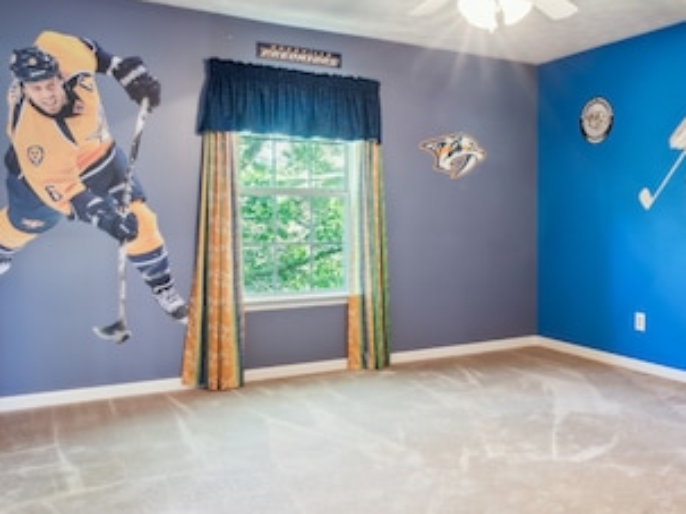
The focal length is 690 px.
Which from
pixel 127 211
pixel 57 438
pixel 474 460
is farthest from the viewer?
pixel 127 211

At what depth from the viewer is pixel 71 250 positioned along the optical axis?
459 centimetres

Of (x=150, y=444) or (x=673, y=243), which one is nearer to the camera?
(x=150, y=444)

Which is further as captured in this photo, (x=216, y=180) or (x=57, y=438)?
(x=216, y=180)

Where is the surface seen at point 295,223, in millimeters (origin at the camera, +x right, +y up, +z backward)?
(-335, 265, -5308)

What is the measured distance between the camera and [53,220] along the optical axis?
453cm

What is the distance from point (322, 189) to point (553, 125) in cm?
215

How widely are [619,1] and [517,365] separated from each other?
9.08 feet

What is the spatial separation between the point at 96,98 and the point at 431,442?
299 cm

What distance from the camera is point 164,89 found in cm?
475

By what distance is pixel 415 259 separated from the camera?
5611 millimetres

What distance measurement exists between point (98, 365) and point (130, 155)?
4.48ft

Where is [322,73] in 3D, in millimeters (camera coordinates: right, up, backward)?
(-134, 1392, -5216)

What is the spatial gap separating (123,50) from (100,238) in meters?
1.22

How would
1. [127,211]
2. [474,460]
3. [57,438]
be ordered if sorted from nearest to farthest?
[474,460]
[57,438]
[127,211]

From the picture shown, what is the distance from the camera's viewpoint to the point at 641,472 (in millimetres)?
3041

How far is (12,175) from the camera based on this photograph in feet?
14.5

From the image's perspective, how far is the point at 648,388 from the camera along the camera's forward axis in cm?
449

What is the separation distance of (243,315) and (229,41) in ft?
6.30

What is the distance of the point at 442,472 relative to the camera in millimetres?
3154

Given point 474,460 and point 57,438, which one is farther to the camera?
point 57,438

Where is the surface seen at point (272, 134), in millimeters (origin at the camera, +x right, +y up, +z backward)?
(-482, 888, -5036)

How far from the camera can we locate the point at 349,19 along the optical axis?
4.84m
